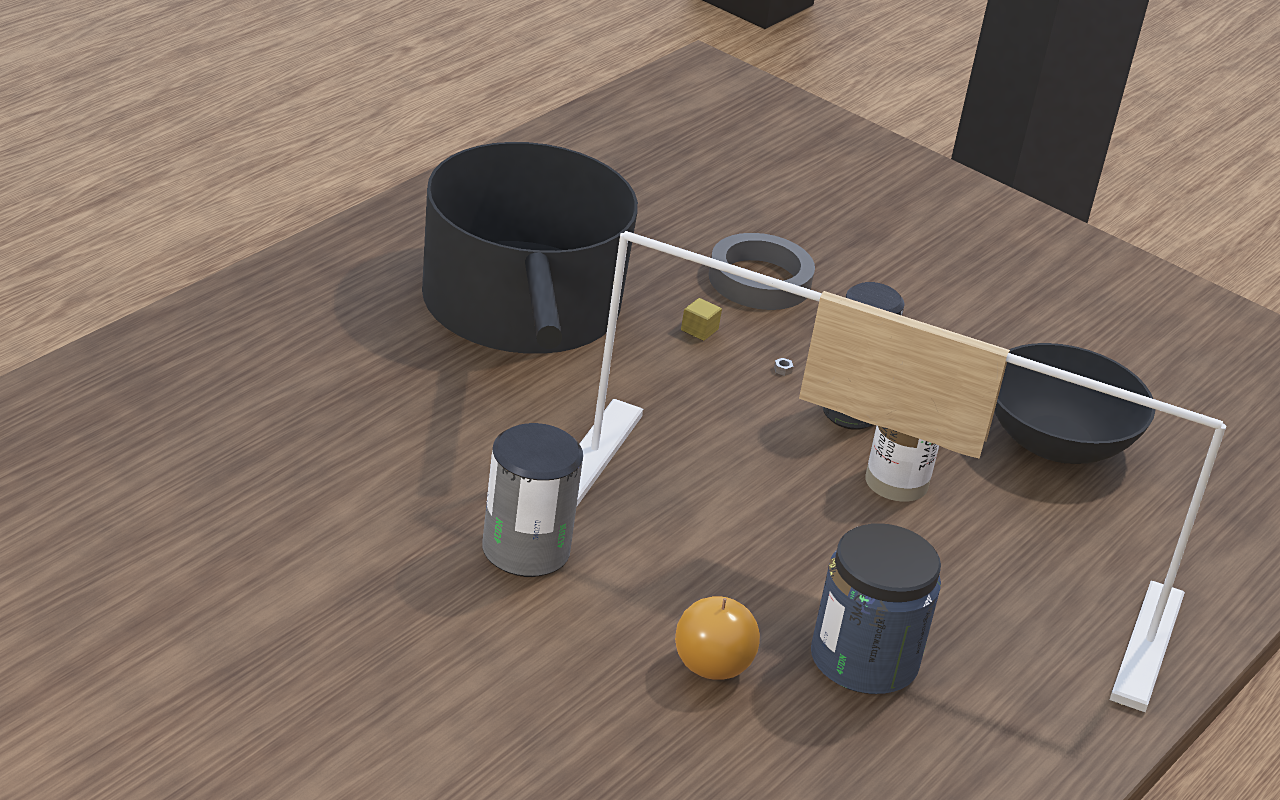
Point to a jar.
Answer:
(876, 608)

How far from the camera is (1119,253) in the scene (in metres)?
2.461

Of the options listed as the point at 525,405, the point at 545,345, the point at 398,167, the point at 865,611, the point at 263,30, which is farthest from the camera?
the point at 263,30

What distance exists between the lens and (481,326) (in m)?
2.165

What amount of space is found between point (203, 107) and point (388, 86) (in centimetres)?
32.1

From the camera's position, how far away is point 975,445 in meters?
1.884

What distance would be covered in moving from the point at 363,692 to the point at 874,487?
20.89 inches

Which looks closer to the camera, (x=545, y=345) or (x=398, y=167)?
(x=545, y=345)

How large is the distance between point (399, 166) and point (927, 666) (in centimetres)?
200.5

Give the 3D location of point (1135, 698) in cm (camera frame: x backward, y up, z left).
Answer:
(-186.8, -24.1, -40.0)

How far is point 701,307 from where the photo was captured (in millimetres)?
2227

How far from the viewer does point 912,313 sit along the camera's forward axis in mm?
2315

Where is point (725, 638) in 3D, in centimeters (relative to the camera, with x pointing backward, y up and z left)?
(-180.3, -18.6, -6.7)

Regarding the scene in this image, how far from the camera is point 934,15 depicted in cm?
439.3

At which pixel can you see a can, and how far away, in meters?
(532,499), 1.861 meters

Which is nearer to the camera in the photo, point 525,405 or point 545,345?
point 545,345

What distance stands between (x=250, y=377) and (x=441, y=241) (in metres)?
0.218

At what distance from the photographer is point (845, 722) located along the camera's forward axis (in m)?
1.819

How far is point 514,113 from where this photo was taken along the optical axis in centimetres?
388.5
